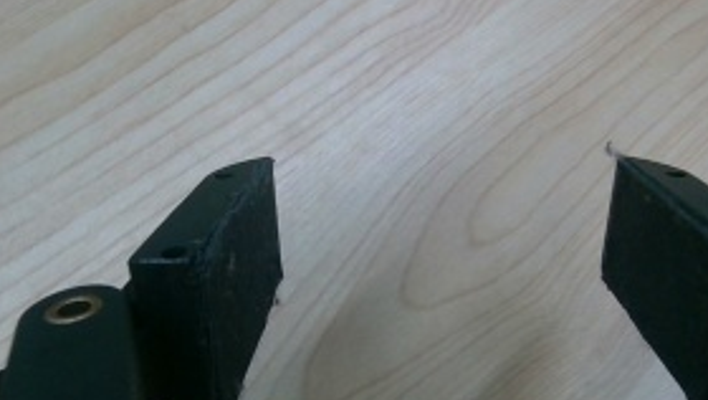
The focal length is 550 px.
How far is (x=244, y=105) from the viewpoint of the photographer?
0.149 m

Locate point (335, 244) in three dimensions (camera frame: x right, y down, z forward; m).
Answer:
(-0.004, 0.010, 0.130)

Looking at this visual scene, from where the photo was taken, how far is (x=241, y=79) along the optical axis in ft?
0.501

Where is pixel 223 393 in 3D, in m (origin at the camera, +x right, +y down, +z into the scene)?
(-0.018, 0.027, 0.079)

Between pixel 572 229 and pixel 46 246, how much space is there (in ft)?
0.409

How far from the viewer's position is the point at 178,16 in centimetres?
16.4

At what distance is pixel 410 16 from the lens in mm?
159

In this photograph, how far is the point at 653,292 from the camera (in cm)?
8.5

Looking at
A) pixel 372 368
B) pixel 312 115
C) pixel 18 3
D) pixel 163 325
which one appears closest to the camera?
pixel 163 325

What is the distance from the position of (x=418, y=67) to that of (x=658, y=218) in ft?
0.276

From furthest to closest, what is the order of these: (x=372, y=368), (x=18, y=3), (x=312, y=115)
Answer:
(x=18, y=3) → (x=312, y=115) → (x=372, y=368)

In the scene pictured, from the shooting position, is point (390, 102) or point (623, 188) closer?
point (623, 188)

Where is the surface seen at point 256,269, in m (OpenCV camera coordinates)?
(-0.016, 0.012, 0.096)

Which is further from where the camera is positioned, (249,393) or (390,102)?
(390,102)

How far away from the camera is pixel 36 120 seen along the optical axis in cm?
15.1

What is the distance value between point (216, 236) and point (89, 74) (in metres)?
0.101

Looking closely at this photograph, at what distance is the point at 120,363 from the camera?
0.209ft

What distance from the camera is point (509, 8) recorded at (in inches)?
6.23

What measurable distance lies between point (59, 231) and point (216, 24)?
0.070 meters

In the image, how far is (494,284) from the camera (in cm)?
12.3

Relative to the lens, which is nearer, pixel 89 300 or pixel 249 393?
pixel 89 300

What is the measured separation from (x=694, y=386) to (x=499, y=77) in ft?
0.314
